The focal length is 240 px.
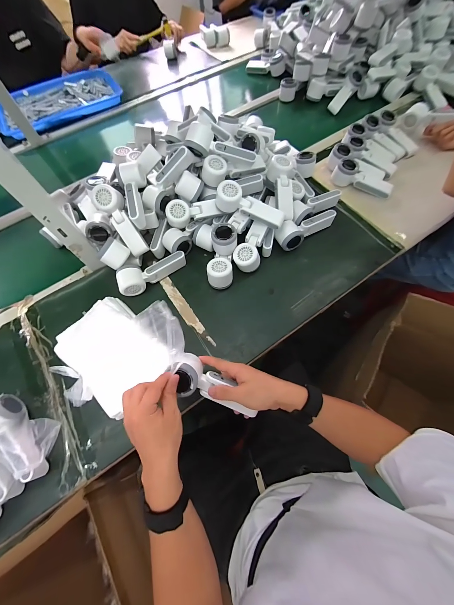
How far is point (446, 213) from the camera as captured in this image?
0.613m

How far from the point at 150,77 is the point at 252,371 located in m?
1.640

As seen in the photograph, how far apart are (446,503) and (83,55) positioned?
66.80 inches

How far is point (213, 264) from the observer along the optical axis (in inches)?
21.03

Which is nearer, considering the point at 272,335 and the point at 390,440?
the point at 390,440

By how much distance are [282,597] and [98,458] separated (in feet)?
1.123

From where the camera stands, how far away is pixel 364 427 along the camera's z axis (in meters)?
0.364

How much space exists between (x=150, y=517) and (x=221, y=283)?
41.2 cm

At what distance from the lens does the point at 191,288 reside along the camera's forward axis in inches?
22.52

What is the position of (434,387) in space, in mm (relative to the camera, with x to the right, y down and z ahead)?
(843, 344, 956)

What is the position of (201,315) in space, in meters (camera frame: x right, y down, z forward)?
(-0.059, 0.029, 0.543)

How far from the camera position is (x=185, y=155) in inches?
20.65

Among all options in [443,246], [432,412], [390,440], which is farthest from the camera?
[432,412]

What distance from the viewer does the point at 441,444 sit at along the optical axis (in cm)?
31.2

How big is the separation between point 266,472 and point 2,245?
93.15 inches

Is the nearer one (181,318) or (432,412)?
(181,318)

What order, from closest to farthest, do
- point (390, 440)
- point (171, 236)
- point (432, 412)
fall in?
point (390, 440) → point (171, 236) → point (432, 412)

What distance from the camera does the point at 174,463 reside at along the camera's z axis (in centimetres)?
31.7

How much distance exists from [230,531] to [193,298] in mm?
521

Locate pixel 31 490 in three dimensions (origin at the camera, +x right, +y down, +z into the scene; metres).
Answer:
(-0.349, 0.334, 0.420)

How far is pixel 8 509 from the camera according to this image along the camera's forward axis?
40.9 centimetres

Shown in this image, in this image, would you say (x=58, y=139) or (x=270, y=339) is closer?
(x=270, y=339)

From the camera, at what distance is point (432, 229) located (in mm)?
609
